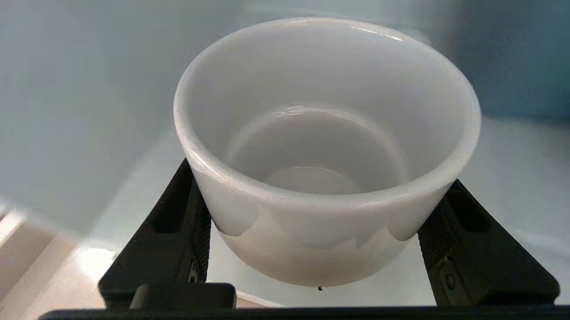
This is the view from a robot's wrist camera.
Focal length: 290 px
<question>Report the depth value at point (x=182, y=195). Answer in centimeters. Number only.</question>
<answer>8.8</answer>
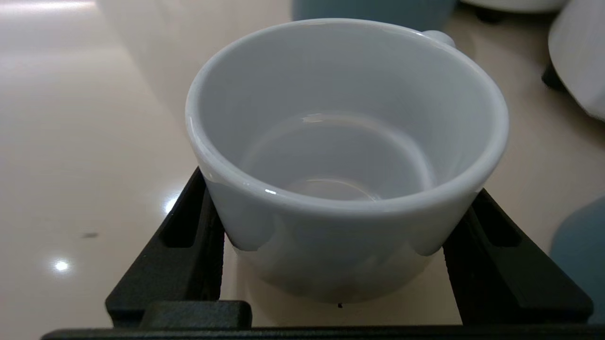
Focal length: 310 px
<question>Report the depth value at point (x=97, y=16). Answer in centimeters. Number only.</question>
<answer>23.6</answer>
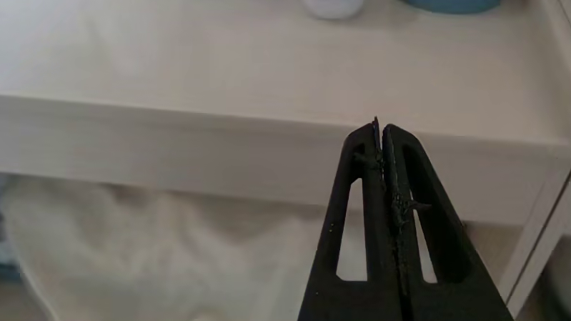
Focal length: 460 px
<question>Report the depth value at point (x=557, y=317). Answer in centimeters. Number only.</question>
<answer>67.2</answer>
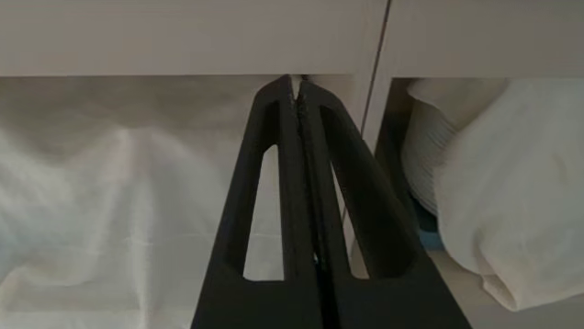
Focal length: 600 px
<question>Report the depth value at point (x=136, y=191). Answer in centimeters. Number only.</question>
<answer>71.5</answer>
